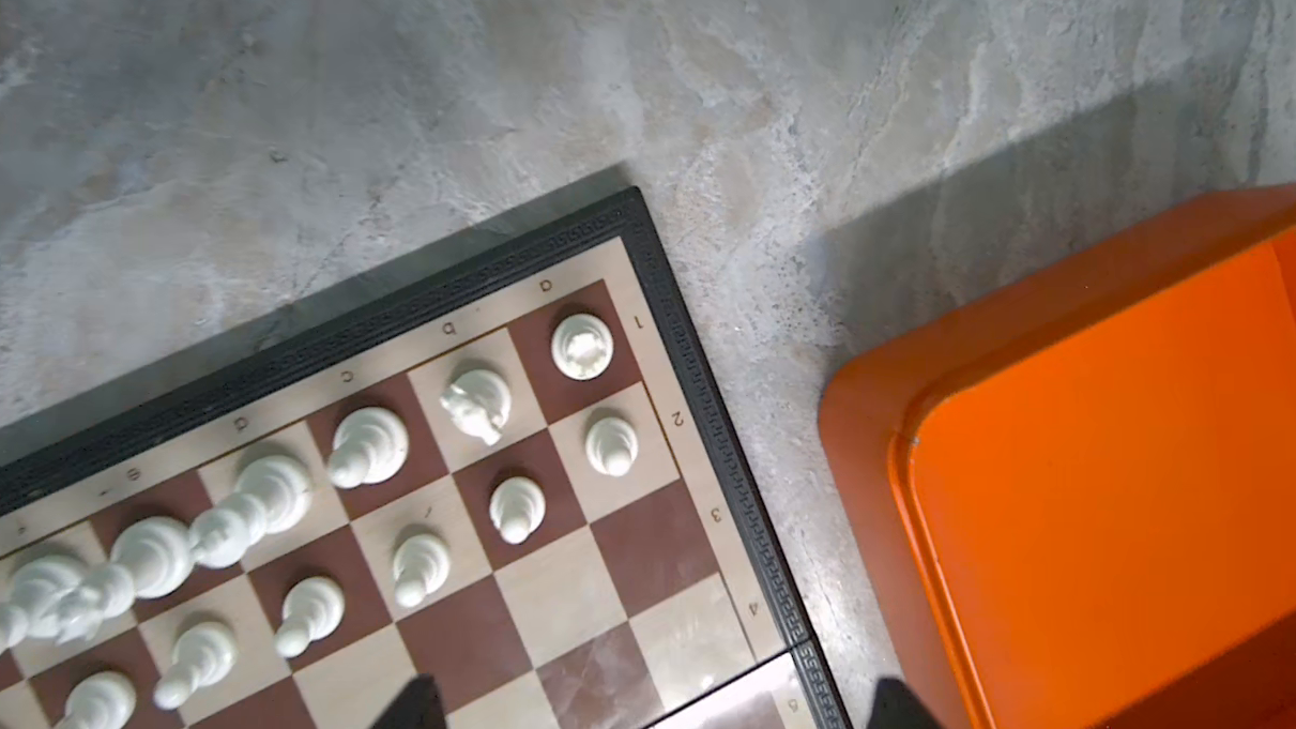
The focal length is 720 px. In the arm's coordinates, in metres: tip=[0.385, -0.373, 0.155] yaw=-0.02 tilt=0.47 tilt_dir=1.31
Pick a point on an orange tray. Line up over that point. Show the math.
Orange tray: pixel (1200, 527)
Going straight down, the gripper lands at: (594, 471)
Gap right in the image ≈ 0.224 m
Gap up in the image ≈ -0.030 m
Image right, in the arm's axes = (cos(yaw), sin(yaw)) = (cos(-0.02), sin(-0.02)) = (1.000, -0.020)
Image up, in the arm's axes = (-sin(yaw), cos(yaw)) = (0.020, 1.000)
Move = gap right × image right + gap up × image up = 0.224 × (1.000, -0.020) + (-0.030) × (0.020, 1.000) = (0.223, -0.034) m
Goal = tip + move = (0.385, -0.373) + (0.223, -0.034) = (0.608, -0.407) m
Distance to move = √(0.223² + (-0.034)²) = 0.226 m
Already lined up (within 0.02 m)? 0.226 ≥ 0.02, so no
